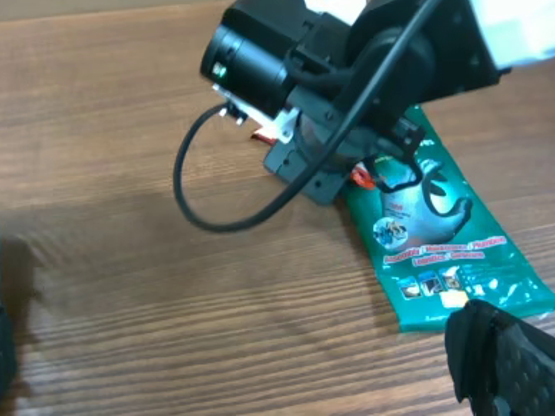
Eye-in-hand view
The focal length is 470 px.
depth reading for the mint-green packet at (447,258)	15.3 in
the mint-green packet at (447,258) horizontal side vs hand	right
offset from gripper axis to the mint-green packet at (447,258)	6.9 in to the right, 6.8 in down
